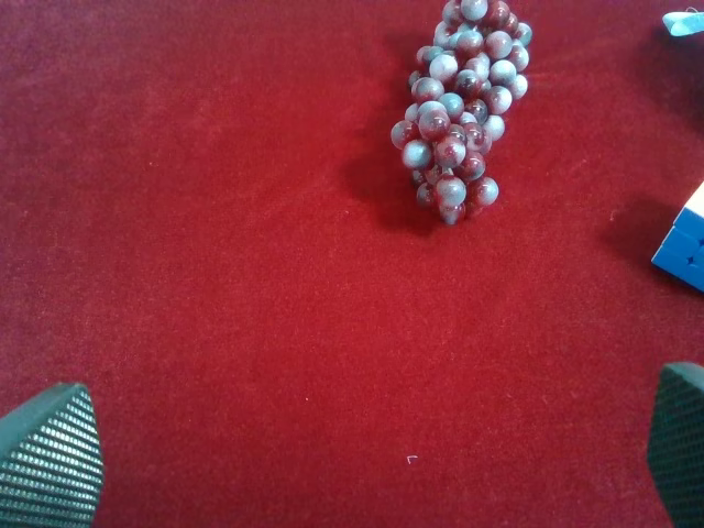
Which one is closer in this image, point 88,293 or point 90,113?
point 88,293

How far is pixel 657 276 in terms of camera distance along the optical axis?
0.416 m

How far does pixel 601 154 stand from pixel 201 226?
0.906 feet

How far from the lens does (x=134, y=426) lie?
0.357 m

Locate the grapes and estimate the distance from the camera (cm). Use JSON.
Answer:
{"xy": [460, 109], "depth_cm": 40.9}

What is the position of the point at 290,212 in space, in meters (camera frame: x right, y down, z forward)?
(-0.042, -0.034, 0.435)

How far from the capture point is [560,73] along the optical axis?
51.1 cm

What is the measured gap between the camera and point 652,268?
1.374 feet

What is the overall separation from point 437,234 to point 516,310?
7.0 centimetres

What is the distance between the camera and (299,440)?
35.4 cm

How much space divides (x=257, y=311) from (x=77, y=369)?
10.3 centimetres

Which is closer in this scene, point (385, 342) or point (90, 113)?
point (385, 342)

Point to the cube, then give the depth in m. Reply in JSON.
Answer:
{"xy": [688, 237], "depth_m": 0.387}

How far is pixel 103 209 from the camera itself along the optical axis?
17.07 inches

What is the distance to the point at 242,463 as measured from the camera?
34.8 cm

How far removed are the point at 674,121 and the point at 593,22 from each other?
11.4cm

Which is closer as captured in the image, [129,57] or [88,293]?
[88,293]

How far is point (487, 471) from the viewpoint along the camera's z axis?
1.142 feet

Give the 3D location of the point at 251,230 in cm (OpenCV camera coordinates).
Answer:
(-6.7, -2.2, 42.7)
